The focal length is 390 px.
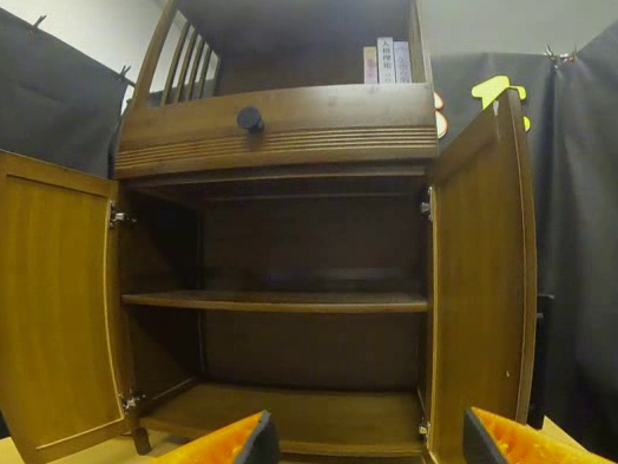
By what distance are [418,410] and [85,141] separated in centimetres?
146.9

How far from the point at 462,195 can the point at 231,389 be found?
812 millimetres

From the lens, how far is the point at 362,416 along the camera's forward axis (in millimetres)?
727

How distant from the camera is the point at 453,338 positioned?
43.7cm

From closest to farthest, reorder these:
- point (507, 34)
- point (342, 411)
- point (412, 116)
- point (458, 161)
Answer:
point (458, 161) < point (412, 116) < point (342, 411) < point (507, 34)

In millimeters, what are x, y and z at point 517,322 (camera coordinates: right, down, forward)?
(163, 82, 257)

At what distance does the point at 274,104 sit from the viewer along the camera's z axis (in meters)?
0.610

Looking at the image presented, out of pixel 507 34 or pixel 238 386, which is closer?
pixel 238 386

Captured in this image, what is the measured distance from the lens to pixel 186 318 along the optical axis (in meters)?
0.926

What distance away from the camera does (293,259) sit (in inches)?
37.97

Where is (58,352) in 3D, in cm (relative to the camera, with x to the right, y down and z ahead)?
(-43.5, 21.7, 50.6)

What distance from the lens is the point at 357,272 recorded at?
0.925m

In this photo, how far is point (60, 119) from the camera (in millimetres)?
1087

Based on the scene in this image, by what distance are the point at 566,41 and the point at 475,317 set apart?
1.554m

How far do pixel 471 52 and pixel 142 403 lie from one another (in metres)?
1.681

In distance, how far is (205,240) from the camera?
1020 millimetres

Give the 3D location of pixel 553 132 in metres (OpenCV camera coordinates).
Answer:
(0.839, -0.411, 1.078)

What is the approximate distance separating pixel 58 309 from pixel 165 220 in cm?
37.8

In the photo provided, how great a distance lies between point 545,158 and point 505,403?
113.5cm

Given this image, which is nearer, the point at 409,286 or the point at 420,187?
the point at 420,187

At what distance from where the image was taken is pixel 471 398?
1.157 ft

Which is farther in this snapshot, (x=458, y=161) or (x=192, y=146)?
(x=192, y=146)

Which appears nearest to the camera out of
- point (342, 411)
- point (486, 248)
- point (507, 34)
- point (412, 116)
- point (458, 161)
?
point (486, 248)
